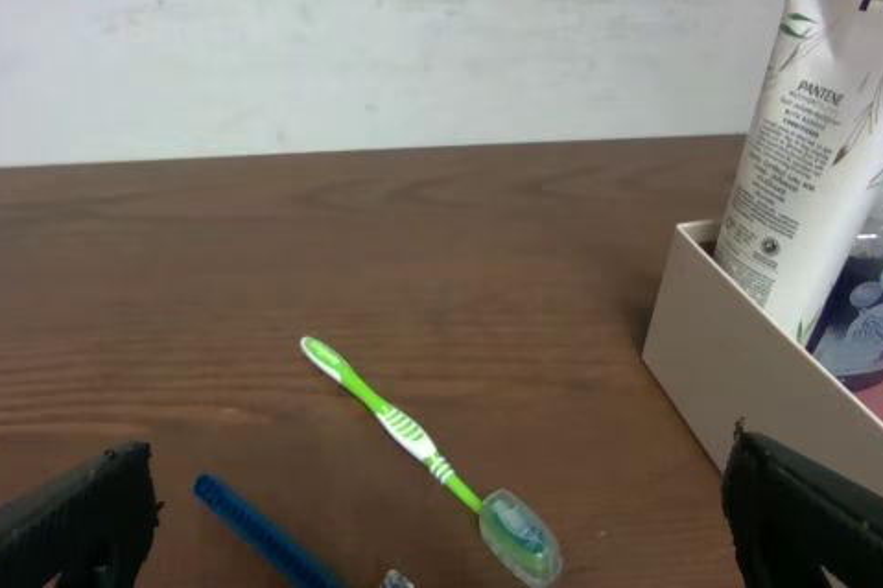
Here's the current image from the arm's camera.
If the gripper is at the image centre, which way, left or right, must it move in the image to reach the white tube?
right
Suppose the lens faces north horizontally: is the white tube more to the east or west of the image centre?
east
